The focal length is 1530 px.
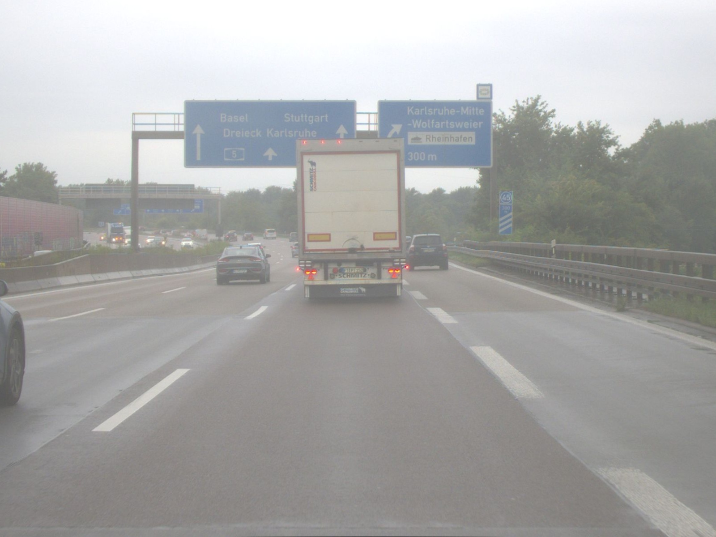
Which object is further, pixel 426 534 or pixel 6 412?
pixel 6 412

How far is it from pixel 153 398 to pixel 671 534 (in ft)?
25.5

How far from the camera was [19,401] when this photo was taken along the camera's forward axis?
15.0 m

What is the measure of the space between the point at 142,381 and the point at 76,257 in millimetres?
45196

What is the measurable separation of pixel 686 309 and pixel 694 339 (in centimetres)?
506

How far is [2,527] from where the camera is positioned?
823cm

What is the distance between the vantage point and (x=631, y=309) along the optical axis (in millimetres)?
31274

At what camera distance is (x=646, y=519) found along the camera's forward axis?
8500 mm

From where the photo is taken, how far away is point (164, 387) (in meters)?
16.4

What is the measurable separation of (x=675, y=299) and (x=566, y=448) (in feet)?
64.4

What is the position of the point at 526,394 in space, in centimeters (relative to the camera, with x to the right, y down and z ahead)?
(170, 127, 1552)

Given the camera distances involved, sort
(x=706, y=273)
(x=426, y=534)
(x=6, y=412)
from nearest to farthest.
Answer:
(x=426, y=534) < (x=6, y=412) < (x=706, y=273)

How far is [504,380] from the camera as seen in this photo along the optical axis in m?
17.1

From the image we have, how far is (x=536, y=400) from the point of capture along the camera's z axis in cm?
1472

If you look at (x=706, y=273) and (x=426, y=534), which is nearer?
(x=426, y=534)

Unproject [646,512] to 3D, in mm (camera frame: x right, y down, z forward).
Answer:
(1618, 1360, 8599)

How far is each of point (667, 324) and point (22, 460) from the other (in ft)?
58.0

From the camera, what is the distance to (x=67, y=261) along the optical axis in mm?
61064

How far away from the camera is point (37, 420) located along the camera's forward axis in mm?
13309

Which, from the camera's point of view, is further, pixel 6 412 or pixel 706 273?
pixel 706 273

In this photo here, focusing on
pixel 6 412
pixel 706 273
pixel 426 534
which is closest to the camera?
pixel 426 534

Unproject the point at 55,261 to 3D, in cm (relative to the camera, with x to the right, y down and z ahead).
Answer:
(-1079, -25, 5464)

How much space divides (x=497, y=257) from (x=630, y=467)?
61.9 meters
